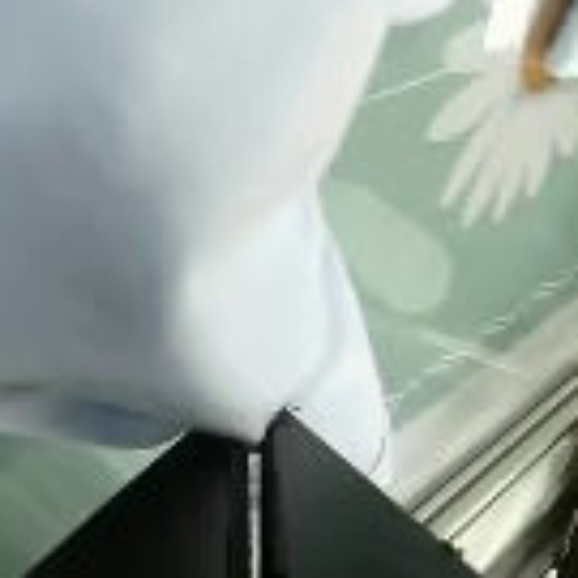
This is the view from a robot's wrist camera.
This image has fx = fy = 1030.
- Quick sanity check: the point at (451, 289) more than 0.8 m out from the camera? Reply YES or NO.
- NO
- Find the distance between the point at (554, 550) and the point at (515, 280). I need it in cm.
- Approximately 28.4 cm
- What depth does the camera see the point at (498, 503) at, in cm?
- Approximately 45.7 cm
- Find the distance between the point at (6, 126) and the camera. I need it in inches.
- Approximately 5.9 in
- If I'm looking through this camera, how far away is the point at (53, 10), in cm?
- Approximately 14.7 cm
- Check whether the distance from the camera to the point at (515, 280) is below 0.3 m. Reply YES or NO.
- NO
